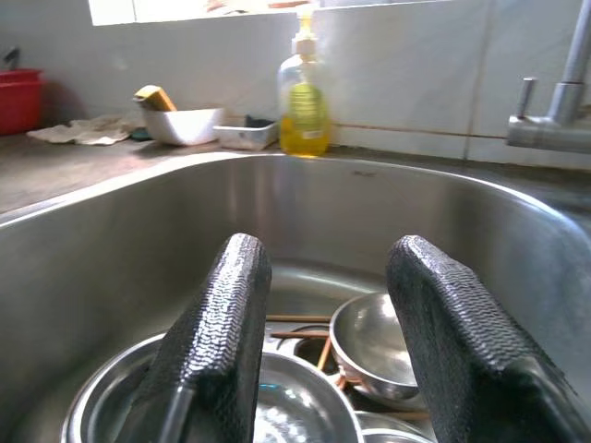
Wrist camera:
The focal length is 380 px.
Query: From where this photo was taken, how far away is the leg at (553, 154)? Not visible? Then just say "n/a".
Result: n/a
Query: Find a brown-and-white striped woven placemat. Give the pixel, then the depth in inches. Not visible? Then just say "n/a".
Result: n/a
Query: Find any bowls. Give the pixel, then the depth in inches. Not visible? Then just say "n/a".
Result: (379, 342), 16.6 inches
